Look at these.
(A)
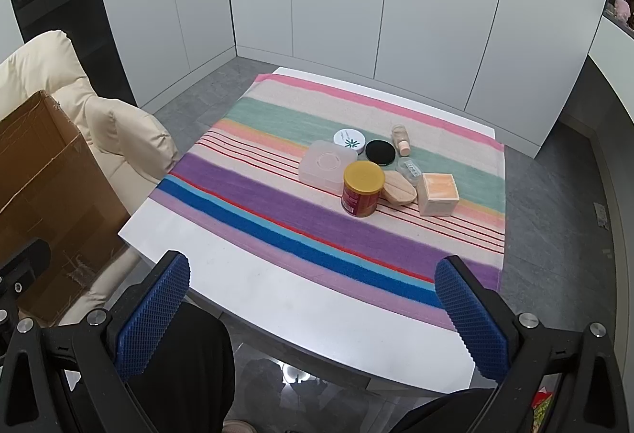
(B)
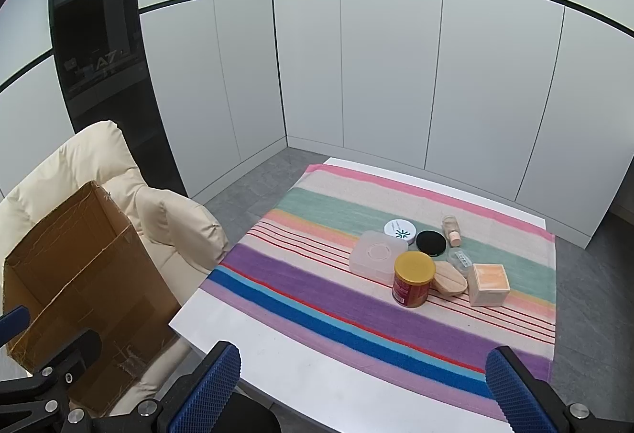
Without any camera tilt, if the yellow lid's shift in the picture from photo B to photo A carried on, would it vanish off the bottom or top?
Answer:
top
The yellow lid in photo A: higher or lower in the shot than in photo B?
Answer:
higher
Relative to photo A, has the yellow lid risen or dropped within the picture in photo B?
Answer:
dropped
